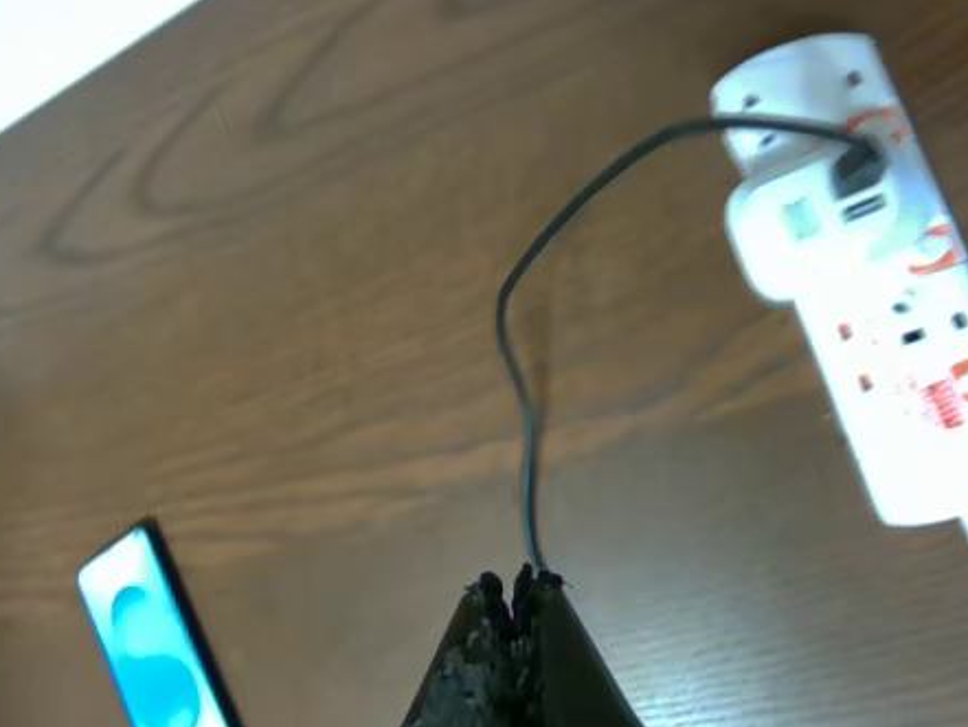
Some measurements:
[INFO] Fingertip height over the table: 10.3 inches
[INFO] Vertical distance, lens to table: 13.8 inches
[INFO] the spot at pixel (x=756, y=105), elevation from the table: 1.1 inches
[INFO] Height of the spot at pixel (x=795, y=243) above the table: 2.2 inches
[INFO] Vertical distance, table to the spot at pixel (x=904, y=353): 1.0 inches
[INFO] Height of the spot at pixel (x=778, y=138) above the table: 1.1 inches
